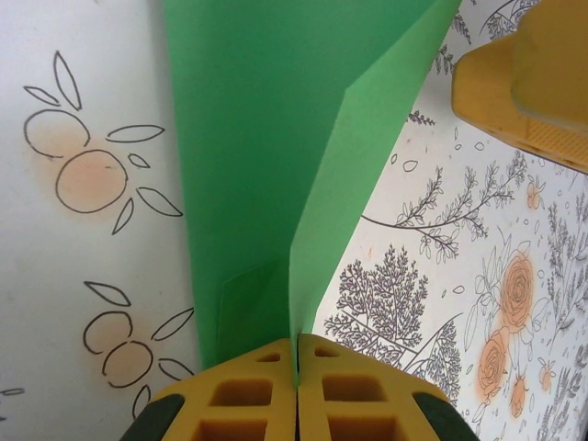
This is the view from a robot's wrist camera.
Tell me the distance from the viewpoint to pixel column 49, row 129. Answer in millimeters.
Its depth is about 64 millimeters.

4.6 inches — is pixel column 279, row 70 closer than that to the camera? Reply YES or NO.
YES

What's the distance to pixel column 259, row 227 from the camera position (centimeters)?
Looks like 8.4 centimeters.

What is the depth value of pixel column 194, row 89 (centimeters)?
Close to 7.6 centimeters.

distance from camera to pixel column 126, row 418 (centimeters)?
Pixel column 126, row 418 sits about 7.3 centimeters away.

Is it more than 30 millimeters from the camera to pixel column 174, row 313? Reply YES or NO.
YES

